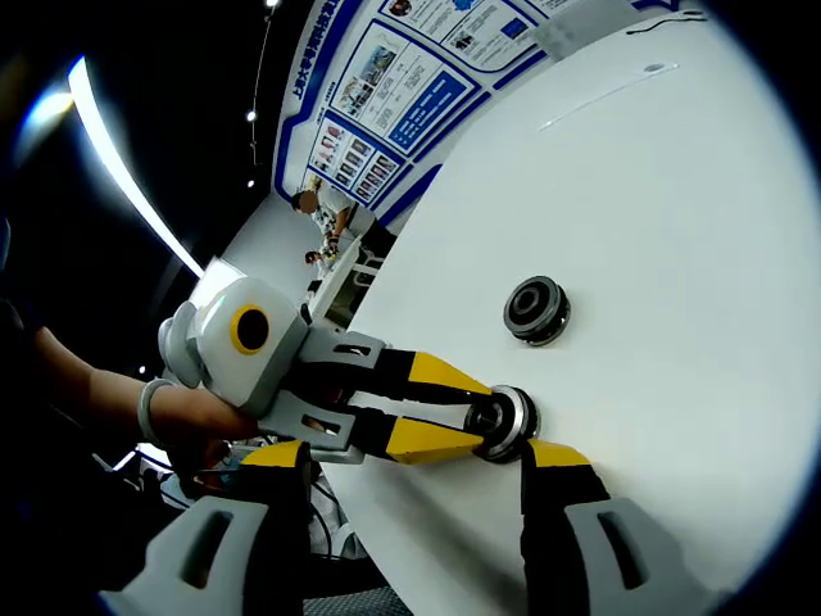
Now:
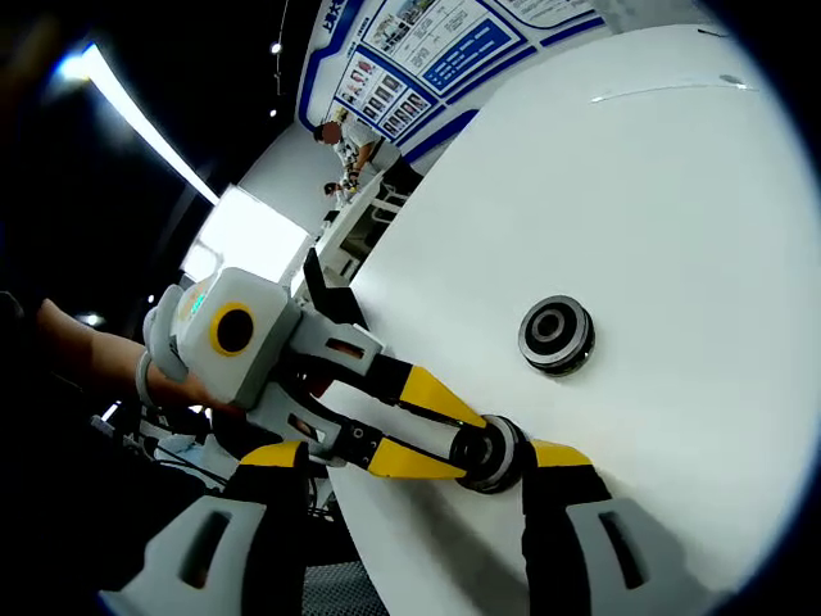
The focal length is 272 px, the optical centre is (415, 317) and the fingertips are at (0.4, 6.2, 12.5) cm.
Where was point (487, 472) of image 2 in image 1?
[501, 436]
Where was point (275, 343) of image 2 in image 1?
[288, 348]
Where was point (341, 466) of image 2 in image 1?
[356, 461]
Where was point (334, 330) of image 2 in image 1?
[340, 338]
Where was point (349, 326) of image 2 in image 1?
[353, 333]
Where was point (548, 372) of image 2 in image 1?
[532, 341]
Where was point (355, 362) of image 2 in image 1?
[363, 359]
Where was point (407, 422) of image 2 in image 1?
[417, 407]
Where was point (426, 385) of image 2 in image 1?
[431, 366]
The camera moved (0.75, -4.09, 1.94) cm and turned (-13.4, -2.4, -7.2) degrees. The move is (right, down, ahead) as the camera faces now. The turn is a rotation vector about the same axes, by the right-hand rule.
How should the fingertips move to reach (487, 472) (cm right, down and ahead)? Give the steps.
Match in image 1: (501, 436)
Lens distortion: too large to triangulate
Estimated depth ≈ 11.2 cm
Right of the camera ≈ 3.5 cm
Down from the camera ≈ 7.4 cm
Offset = (right, down, depth) - fingertips = (3.5, 7.4, 11.2) - (0.4, 6.2, 12.5) = (3.1, 1.2, -1.3) cm
Is that point where the fingertips would close? maybe
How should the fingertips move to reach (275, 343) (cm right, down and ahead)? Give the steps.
Match in image 1: (288, 348)
Lens distortion: small
With the camera's turn undone = (288, 348) rotated by (13.4, 2.4, 7.2) degrees = (302, 269)
Shift in y = 269 - 343 = -74 px
Pixels from centre = 269 - 317 = -48 px
Depth = (focal length × move down - pixels from centre × move ahead) / shift = (272 × (-4.09) - (-48) × 1.94) / (-74) = (-1112.48 - (-93.12)) / (-74) = -1019.36 / (-74) = 13.8 cm
Right of the camera ≈ -7.9 cm
Down from the camera ≈ 1.4 cm
Offset = (right, down, depth) - fingertips = (-7.9, 1.4, 13.8) - (0.4, 6.2, 12.5) = (-8.3, -4.8, 1.3) cm
Is that point where the fingertips would close? no
